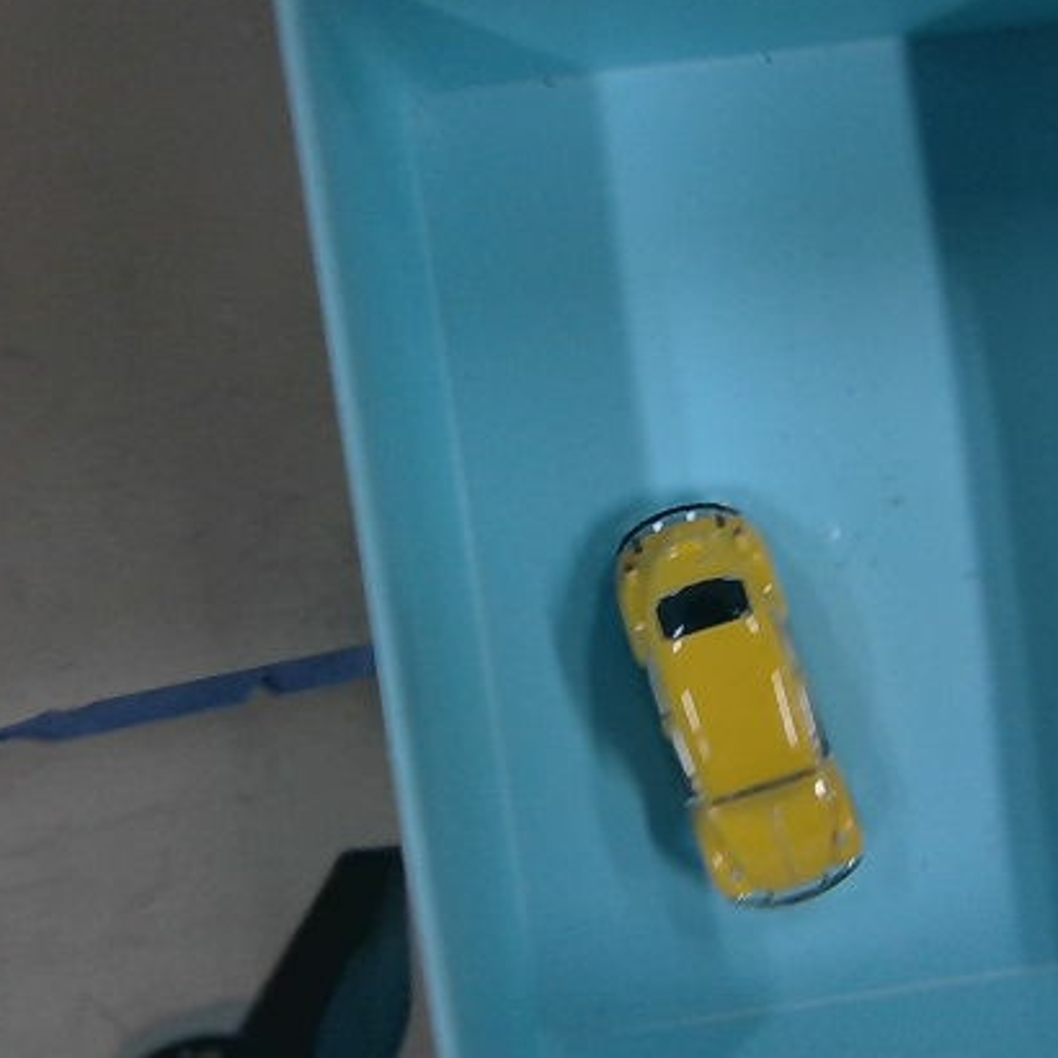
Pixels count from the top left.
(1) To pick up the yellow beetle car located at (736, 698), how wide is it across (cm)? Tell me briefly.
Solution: About 4.2cm.
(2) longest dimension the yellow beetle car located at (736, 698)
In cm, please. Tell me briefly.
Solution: Somewhere around 11.9cm.
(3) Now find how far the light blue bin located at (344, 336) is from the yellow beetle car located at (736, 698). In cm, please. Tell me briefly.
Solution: Roughly 14.8cm.
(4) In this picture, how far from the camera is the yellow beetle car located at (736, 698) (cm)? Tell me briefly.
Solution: Somewhere near 33.5cm.
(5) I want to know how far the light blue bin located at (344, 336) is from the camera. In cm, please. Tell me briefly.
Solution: I'd estimate 26.9cm.
